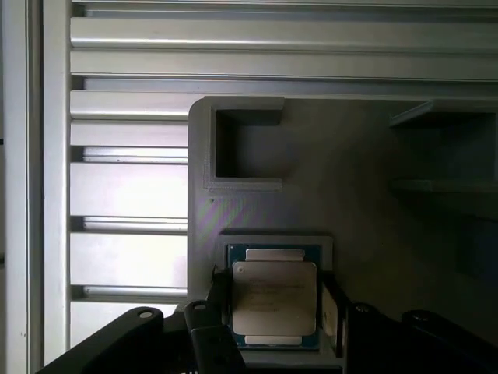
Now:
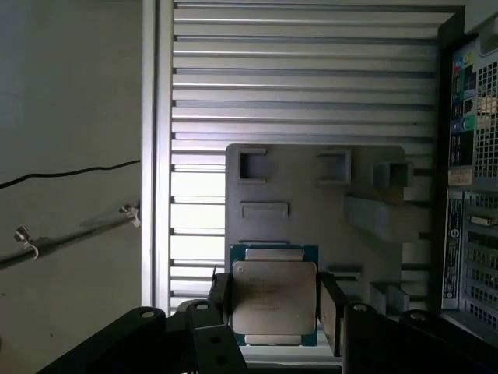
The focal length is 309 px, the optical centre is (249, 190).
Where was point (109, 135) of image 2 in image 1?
hidden
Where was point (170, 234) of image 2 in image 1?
[72, 294]
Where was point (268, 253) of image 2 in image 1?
moved
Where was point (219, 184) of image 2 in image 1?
[174, 188]
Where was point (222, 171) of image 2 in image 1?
[182, 161]
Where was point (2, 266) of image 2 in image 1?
out of view
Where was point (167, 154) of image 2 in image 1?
[62, 123]
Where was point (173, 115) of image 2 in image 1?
[75, 39]
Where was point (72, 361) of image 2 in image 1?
on the gripper
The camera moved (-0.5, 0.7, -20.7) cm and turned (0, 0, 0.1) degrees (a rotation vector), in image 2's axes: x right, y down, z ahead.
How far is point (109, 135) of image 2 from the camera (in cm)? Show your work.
Same point in image 1: hidden, so can't triangulate
Estimated depth ≈ 120.3 cm
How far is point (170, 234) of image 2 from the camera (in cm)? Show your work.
Same point in image 1: (72, 294)
Lens distortion: small
Without the rotation = (72, 294) rotated by (0, 0, -0.1) degrees = (72, 294)
Parallax in x = 72 - 170 = -98 px
Pixels from centre = 72 - 249 = -177 px
Depth = (focal length × move right - pixels from centre × move ahead) / parallax = (309 × (-0.5) - (-177) × (-20.7)) / (-98) = (-154.5 - 3663.9) / (-98) = -3818.4 / (-98) = 39.0 cm
